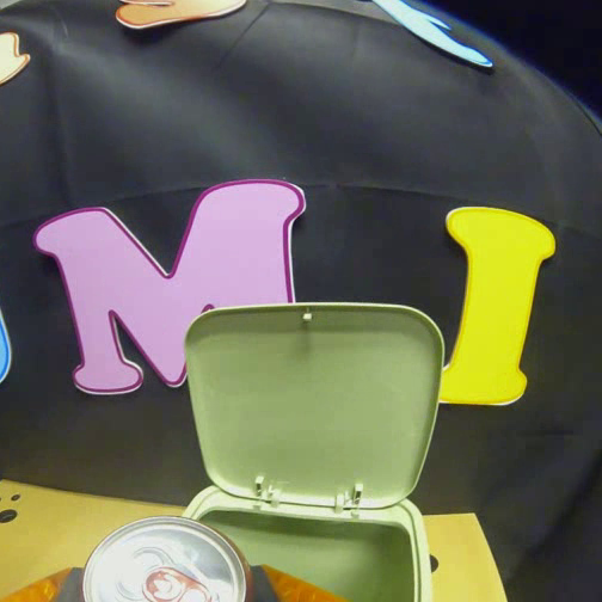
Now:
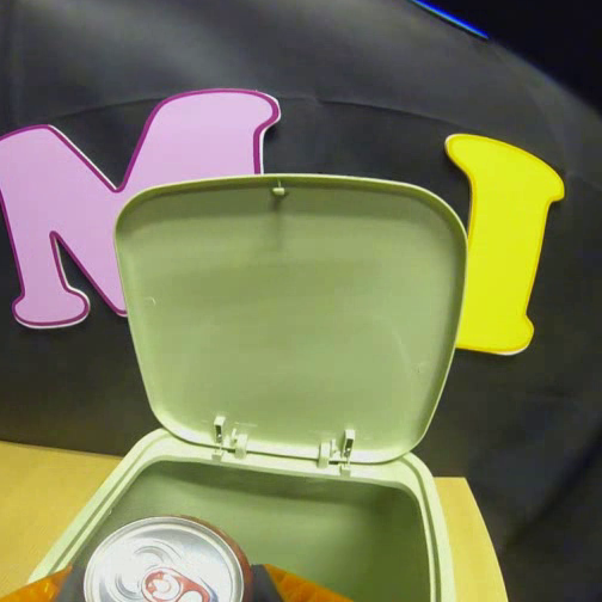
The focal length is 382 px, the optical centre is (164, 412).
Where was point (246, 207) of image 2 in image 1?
[283, 326]
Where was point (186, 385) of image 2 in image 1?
[234, 453]
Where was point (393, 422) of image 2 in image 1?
[392, 477]
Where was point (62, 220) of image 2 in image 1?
[120, 301]
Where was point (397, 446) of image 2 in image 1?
[395, 494]
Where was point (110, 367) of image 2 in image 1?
[159, 430]
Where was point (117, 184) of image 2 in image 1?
[168, 271]
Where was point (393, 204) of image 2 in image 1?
[390, 320]
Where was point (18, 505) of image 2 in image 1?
[69, 548]
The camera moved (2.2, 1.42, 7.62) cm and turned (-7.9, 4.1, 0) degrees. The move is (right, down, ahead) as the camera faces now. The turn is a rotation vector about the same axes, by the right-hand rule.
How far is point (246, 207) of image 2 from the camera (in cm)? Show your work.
Same point in image 1: (283, 326)
Lens distortion: too large to triangulate
Depth ≈ 15.8 cm
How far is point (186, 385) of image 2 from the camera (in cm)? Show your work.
Same point in image 1: (234, 453)
Lens distortion: too large to triangulate
Depth ≈ 24.4 cm
